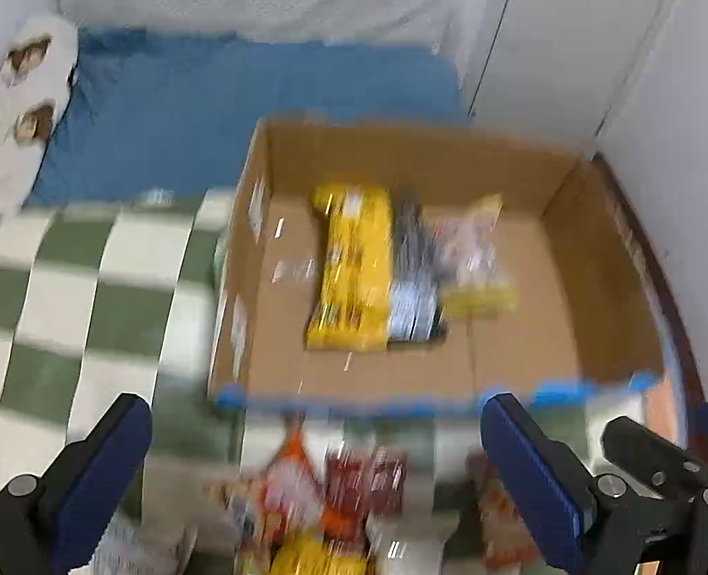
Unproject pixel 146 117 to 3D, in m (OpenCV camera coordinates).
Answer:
(-0.577, -0.479, 1.011)

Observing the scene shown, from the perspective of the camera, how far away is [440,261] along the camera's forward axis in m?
0.385

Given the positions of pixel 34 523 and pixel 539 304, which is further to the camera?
pixel 539 304

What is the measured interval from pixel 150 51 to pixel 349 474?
1.488 meters

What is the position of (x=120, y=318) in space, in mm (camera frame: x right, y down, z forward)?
(-206, 29, 333)

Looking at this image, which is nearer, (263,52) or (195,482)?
(195,482)

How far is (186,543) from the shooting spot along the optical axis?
268 mm

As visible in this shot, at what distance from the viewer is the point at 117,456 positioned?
3.40 inches

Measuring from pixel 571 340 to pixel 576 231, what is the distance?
11.7 cm

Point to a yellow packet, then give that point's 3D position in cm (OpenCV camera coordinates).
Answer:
(351,277), at (-0.2, -0.9, 35.9)

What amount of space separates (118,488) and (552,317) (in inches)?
16.27

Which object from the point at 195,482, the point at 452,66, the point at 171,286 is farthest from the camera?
the point at 452,66

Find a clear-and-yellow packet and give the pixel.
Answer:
(475, 256)

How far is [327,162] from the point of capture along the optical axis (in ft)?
1.287

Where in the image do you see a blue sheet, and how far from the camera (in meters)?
(242, 113), 1.071 meters

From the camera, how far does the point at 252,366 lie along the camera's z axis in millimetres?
342

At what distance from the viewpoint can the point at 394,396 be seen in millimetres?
347

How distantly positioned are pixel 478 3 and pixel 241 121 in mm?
1123

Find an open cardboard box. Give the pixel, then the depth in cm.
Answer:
(572, 318), 40.6 cm

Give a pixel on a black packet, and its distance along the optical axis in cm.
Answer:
(413, 282), 37.2 cm

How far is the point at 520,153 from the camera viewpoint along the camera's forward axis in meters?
0.385

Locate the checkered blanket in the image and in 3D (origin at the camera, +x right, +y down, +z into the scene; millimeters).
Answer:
(36, 330), at (-292, 43, 309)

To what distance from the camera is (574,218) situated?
41.3 cm
